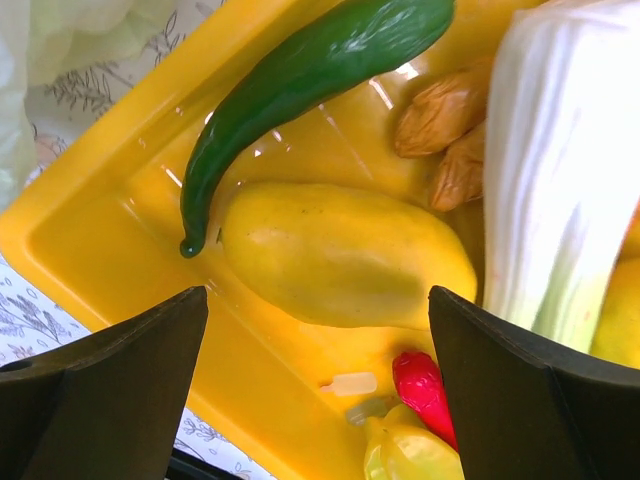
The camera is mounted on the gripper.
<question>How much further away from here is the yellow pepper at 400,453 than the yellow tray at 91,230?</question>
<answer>5.1 cm</answer>
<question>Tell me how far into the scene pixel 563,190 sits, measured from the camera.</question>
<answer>13.3 cm</answer>
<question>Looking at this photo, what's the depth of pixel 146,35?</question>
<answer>16.4 cm</answer>
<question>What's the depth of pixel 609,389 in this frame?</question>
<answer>5.6 cm</answer>
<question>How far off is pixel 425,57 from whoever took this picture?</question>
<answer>16.7 cm</answer>
